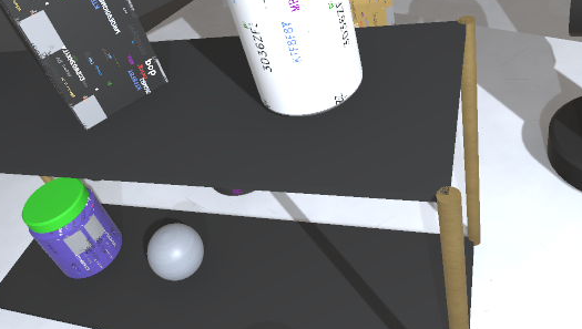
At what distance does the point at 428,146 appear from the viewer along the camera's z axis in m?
0.271

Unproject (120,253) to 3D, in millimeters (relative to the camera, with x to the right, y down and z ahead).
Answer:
(-194, 100, 591)

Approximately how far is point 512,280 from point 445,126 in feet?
0.816

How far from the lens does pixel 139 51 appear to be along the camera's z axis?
35.5 cm

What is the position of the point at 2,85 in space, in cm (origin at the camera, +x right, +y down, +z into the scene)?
(-25.5, -6.9, 44.5)

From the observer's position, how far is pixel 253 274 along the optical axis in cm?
52.8

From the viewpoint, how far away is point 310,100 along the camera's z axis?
29.9cm

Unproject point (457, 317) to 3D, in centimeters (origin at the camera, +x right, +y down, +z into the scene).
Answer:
(9.3, 8.6, 30.8)

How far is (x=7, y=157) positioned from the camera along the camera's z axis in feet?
1.178

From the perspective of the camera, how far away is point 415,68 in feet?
1.051

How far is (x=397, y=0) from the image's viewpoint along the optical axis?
8.157 feet

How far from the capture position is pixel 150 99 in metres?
0.369

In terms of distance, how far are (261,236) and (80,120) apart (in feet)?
0.849

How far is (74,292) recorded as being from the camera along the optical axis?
0.564m

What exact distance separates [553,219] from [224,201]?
34.2 cm
